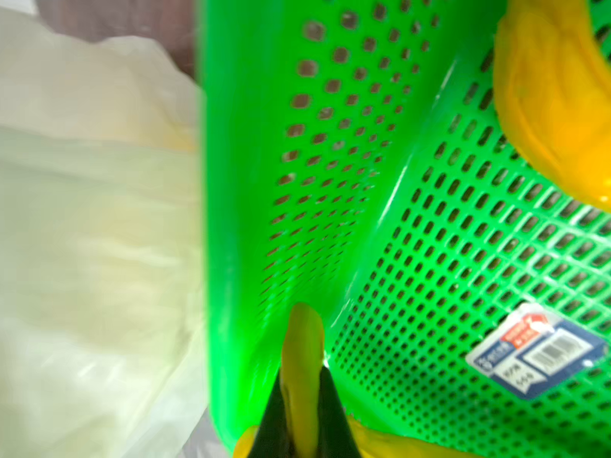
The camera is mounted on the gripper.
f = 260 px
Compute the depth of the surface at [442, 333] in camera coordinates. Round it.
About 16 cm.
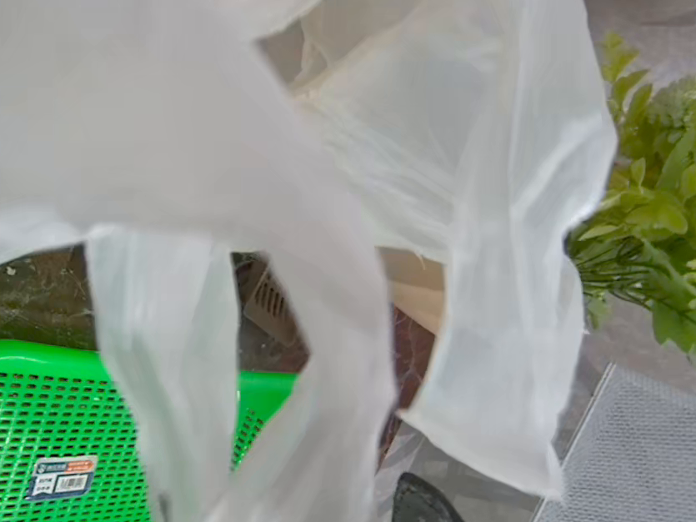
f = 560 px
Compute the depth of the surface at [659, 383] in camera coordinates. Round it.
About 71 cm.
